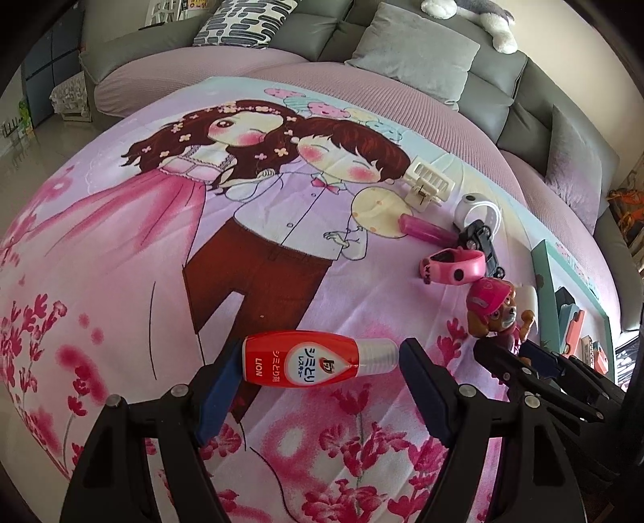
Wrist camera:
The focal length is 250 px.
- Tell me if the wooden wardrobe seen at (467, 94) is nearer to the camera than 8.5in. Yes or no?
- No wooden wardrobe in this image
- What's the range from the camera to the spot at (320, 297)?
- 6.1in
- How much more distant from the viewpoint is the spot at (453, 330) than the red bottle seen at (300, 362)?
- 2.5in
- Am I right that the printed bedspread seen at (141, 250) is closer to the camera than the spot at (304, 196), or not? Yes or no?
- Yes
- For the spot at (155, 253) and the spot at (480, 249), whose distance to the camera is larger?
- The spot at (480, 249)
